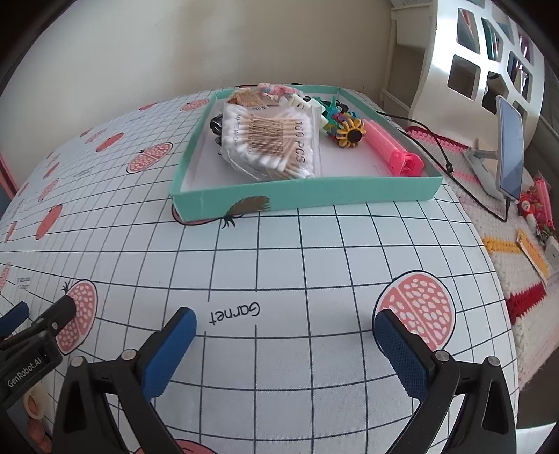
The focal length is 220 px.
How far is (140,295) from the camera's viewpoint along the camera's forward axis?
0.121 meters

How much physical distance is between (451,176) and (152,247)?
0.348 metres

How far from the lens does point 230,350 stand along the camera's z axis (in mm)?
105

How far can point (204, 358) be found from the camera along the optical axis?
0.101 meters

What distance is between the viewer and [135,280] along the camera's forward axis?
0.416ft

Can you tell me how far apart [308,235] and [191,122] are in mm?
291

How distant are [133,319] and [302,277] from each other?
4.56 inches

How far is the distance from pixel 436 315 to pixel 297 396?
0.339 ft

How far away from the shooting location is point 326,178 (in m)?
0.141

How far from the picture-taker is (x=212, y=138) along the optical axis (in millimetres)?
233

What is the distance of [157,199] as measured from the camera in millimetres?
175

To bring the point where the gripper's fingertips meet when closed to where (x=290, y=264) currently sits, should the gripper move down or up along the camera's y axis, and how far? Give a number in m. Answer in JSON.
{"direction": "up", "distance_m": 0.025}

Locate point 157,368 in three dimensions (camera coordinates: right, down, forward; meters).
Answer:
(-0.048, 0.047, 0.062)

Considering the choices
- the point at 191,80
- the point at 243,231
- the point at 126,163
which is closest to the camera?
the point at 243,231

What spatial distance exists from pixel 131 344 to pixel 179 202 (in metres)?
0.102

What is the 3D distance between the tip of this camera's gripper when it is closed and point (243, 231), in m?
0.060

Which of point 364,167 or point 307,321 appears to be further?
point 364,167

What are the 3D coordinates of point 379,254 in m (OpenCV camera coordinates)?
(0.068, 0.006, 0.141)

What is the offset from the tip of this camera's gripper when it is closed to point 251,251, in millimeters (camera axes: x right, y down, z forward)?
(-23, -33, 13)

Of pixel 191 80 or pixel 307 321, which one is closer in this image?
pixel 307 321

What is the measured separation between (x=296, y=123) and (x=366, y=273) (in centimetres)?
12.4

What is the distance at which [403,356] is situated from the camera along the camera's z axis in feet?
0.235

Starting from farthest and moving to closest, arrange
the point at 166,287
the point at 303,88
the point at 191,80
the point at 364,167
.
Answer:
the point at 191,80
the point at 303,88
the point at 364,167
the point at 166,287

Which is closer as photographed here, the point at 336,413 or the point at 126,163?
the point at 336,413

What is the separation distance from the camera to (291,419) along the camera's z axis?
0.274 ft

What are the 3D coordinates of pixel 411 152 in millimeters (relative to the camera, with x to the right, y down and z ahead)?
(137, -100, 183)

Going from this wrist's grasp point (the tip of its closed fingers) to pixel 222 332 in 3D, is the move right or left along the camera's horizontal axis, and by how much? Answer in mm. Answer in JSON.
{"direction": "left", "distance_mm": 36}
